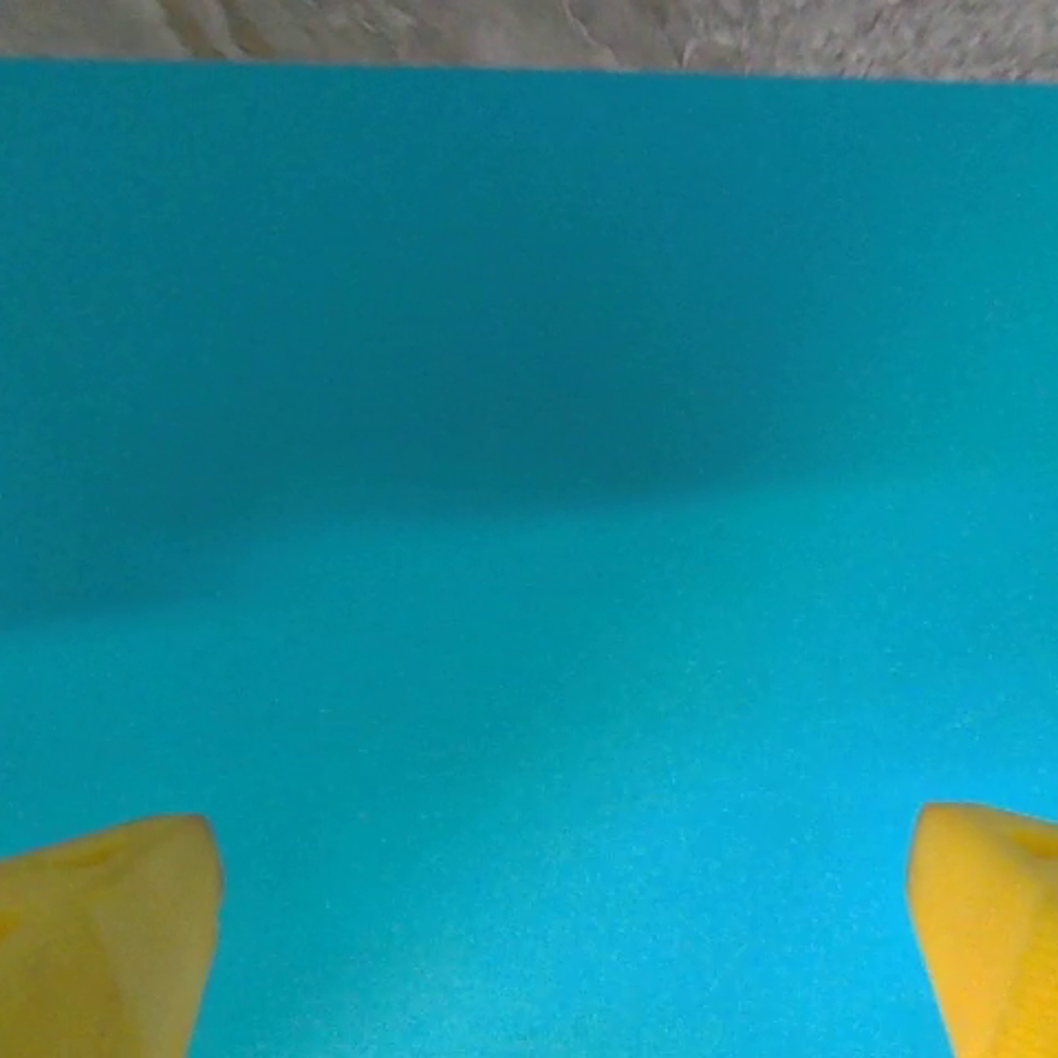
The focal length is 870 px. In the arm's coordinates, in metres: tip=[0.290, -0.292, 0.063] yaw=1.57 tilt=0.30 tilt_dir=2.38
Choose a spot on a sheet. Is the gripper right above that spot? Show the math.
Sheet: pixel (494, 488)
Spot straight below the gripper: (498, 686)
Gap right in the image ≈ 0.000 m
Gap up in the image ≈ 0.032 m
Image right, in the arm's axes = (cos(yaw), sin(yaw)) = (cos(1.57), sin(1.57)) = (0.001, 1.000)
Image up, in the arm's axes = (-sin(yaw), cos(yaw)) = (-1.000, 0.001)
Move = gap right × image right + gap up × image up = 0.000 × (0.001, 1.000) + 0.032 × (-1.000, 0.001) = (-0.032, 0.000) m
Target = tip + move = (0.290, -0.292) + (-0.032, 0.000) = (0.258, -0.292) m
Distance to move = √((-0.032)² + 0.000²) = 0.032 m
Lined up (within 0.02 m)? 0.032 ≥ 0.02, so no
